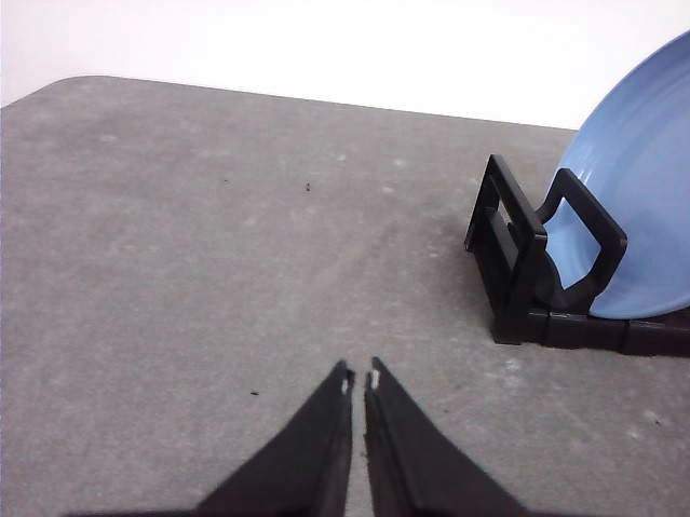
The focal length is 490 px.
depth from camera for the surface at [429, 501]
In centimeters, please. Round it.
Looks like 7 cm.
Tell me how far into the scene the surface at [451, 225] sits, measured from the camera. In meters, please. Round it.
Maybe 0.43 m.
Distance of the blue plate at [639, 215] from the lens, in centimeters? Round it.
33 cm.
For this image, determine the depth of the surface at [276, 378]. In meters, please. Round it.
I'd estimate 0.27 m.
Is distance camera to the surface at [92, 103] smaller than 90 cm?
Yep
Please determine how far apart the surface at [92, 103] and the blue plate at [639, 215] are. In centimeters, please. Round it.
I get 59 cm.
